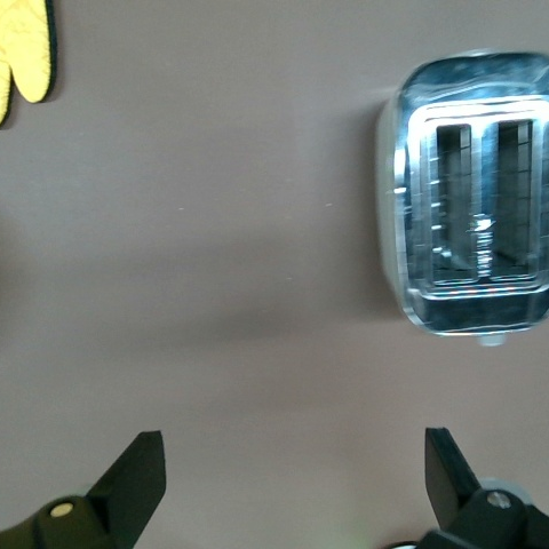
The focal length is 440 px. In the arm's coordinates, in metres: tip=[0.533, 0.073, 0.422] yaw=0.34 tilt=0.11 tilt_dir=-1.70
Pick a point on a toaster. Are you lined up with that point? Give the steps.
Toaster: pixel (482, 189)
Spot straight below the gripper: (327, 254)
Error right in the picture ~ 0.140 m
Error up in the picture ~ 0.085 m
Picture right, in the arm's axes = (cos(yaw), sin(yaw)) = (cos(0.34), sin(0.34)) = (0.943, 0.333)
Picture up, in the arm's axes = (-sin(yaw), cos(yaw)) = (-0.333, 0.943)
Move = error right * picture right + error up * picture up = 0.140 * (0.943, 0.333) + 0.085 * (-0.333, 0.943) = (0.104, 0.127) m
Target = tip + move = (0.533, 0.073) + (0.104, 0.127) = (0.637, 0.200) m
Length of the move = sqrt(0.104**2 + 0.127**2) = 0.164 m
Lined up (within 0.02 m)? 0.164 >= 0.02, so no
